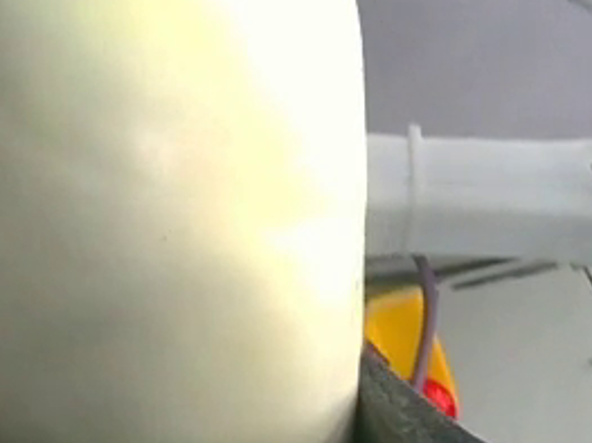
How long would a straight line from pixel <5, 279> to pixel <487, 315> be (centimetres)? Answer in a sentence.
The vector from pixel <5, 279> to pixel <487, 315> has a length of 299.0 centimetres.

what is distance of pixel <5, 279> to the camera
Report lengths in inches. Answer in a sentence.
The camera is separated from pixel <5, 279> by 4.0 inches.

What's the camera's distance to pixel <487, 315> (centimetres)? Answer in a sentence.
Pixel <487, 315> is at a depth of 301.7 centimetres.

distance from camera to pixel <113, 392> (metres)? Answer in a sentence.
In camera coordinates, pixel <113, 392> has a depth of 0.104 metres.

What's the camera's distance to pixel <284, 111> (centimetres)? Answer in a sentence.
From the lens, pixel <284, 111> is about 10.1 centimetres away.

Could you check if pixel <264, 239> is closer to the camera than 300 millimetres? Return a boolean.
True

